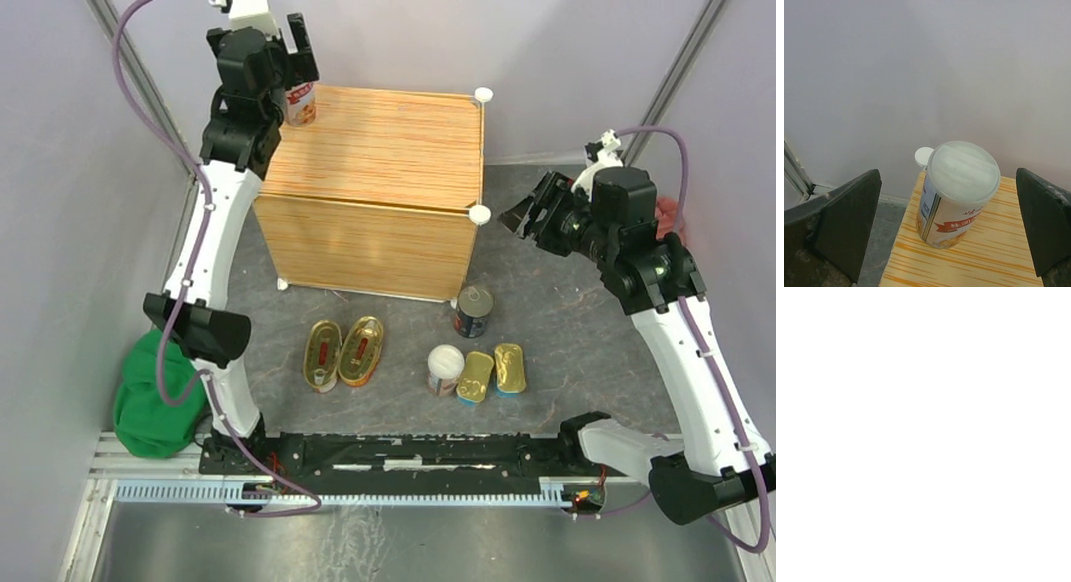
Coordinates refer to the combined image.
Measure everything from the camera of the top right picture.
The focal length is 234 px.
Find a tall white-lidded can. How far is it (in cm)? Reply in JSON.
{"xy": [959, 191], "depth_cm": 19.8}
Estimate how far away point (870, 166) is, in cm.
55.6
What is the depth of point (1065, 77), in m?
0.322
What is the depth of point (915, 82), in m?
0.360
